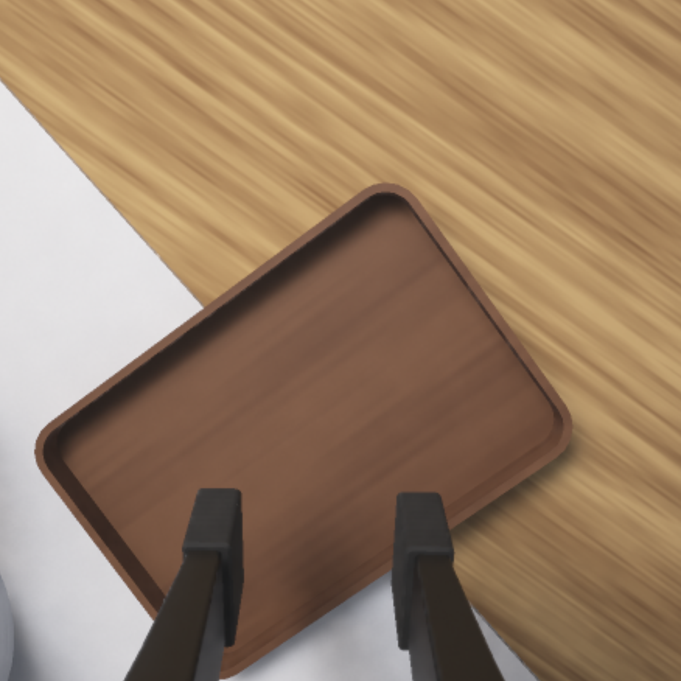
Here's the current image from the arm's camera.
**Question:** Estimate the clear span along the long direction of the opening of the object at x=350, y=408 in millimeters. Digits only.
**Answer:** 99

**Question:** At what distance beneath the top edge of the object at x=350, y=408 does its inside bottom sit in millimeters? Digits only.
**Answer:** 8

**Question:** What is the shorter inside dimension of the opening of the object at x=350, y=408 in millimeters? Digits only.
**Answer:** 67

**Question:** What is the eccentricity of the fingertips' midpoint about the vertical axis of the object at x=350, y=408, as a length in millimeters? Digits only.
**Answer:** 10

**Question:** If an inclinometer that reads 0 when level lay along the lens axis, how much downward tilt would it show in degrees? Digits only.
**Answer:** 83

